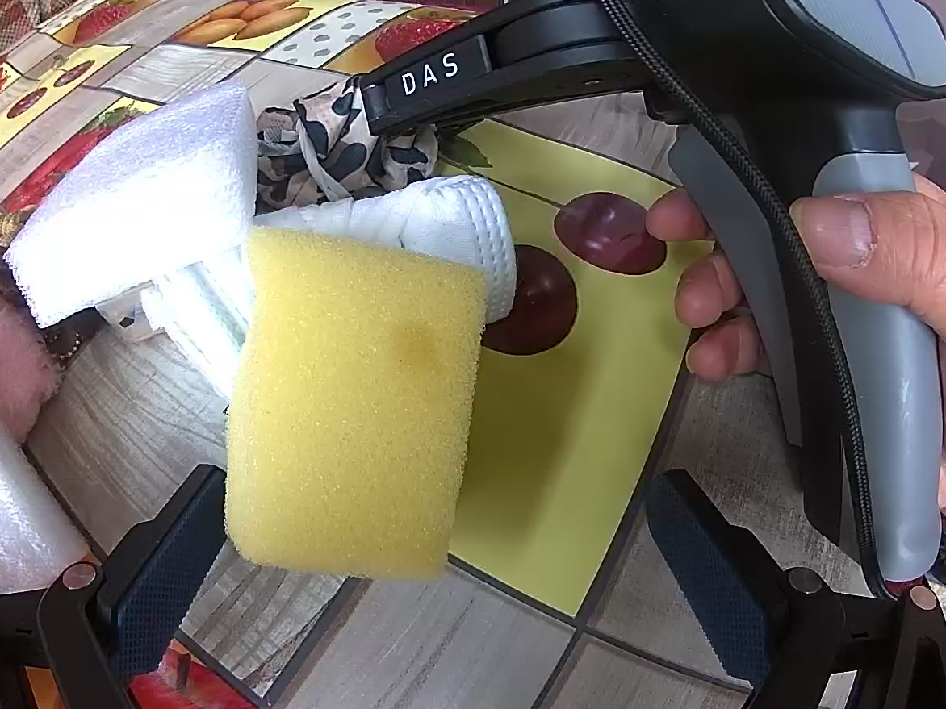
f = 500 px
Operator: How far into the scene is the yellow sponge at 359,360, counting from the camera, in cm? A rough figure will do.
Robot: 8 cm
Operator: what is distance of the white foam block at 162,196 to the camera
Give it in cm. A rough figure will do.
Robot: 8 cm
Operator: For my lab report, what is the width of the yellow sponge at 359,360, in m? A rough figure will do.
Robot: 0.04 m
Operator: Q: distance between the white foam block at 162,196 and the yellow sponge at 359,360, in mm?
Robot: 47 mm
